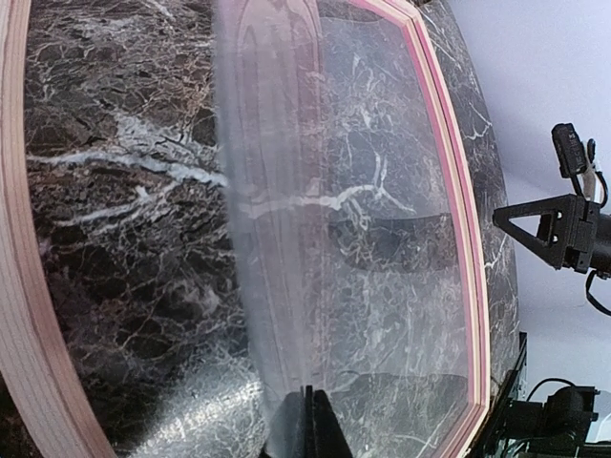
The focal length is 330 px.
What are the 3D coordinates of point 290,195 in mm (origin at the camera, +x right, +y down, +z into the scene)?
(-3, -16, 151)

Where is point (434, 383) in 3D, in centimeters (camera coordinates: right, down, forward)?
(11.3, 12.5, 23.3)

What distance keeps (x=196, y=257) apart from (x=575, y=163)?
342mm

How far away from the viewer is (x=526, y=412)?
343mm

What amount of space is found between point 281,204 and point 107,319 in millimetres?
87

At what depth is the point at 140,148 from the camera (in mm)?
106

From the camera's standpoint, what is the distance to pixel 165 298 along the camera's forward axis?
108 mm

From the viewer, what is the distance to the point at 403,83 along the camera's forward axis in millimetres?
243

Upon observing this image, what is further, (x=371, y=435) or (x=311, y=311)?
(x=371, y=435)

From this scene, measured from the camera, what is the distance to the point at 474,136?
1.205ft

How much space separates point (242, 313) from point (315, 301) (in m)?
0.041

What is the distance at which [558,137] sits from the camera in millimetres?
248

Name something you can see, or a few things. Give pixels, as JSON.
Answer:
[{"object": "clear sheet", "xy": [315, 239]}]

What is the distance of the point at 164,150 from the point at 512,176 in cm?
60.5

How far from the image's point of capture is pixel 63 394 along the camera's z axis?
0.076 m

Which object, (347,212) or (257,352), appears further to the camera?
(347,212)

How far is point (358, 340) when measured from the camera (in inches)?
6.82

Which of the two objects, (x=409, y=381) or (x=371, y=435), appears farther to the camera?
(x=409, y=381)
